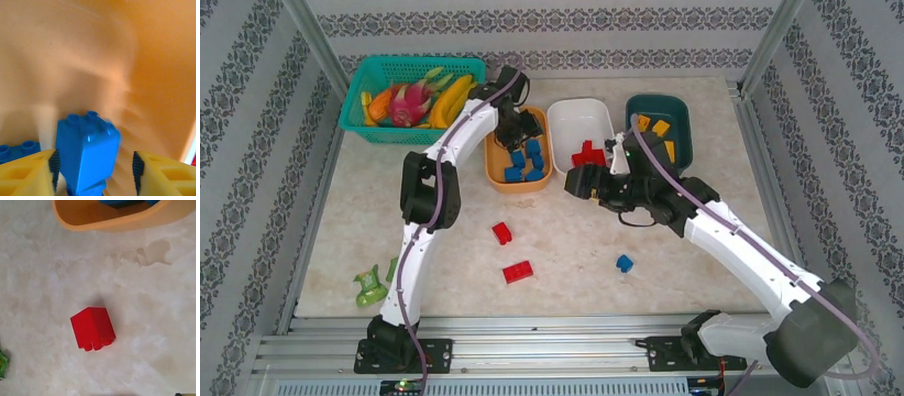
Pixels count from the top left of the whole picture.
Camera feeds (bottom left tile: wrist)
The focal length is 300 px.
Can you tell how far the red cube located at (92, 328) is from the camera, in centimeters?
Estimated at 32.7 centimeters.
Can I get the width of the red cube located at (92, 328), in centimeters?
I'd estimate 4.4 centimeters.
